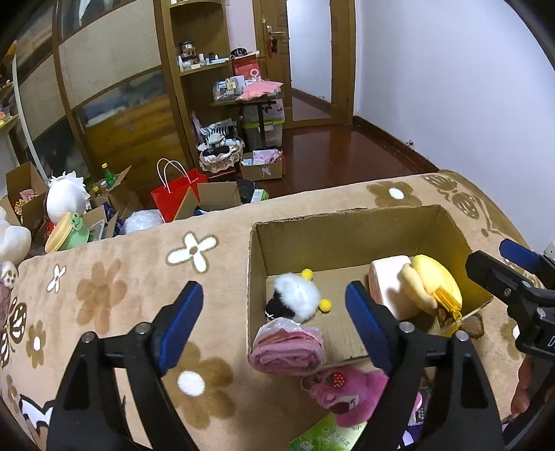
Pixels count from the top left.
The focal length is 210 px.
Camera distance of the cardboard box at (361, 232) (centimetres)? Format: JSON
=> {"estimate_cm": 23.9}
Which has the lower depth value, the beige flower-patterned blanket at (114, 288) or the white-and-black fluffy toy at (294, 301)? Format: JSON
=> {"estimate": "white-and-black fluffy toy"}
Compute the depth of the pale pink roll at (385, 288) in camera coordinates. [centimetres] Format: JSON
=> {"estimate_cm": 21.1}
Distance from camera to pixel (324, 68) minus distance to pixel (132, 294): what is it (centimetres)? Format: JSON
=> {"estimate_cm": 121.8}
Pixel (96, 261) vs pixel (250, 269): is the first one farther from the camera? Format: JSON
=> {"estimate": true}
